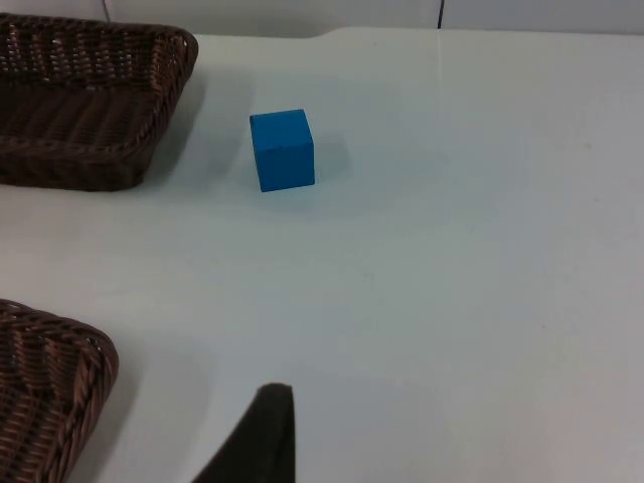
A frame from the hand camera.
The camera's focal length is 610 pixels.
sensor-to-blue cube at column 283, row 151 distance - 515 mm.
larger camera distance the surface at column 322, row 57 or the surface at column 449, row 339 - The surface at column 322, row 57.
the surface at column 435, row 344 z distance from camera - 444 mm.
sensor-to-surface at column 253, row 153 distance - 582 mm.
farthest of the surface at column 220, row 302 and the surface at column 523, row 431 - The surface at column 220, row 302.
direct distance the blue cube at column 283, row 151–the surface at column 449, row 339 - 206 mm.
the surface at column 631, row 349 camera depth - 439 mm.
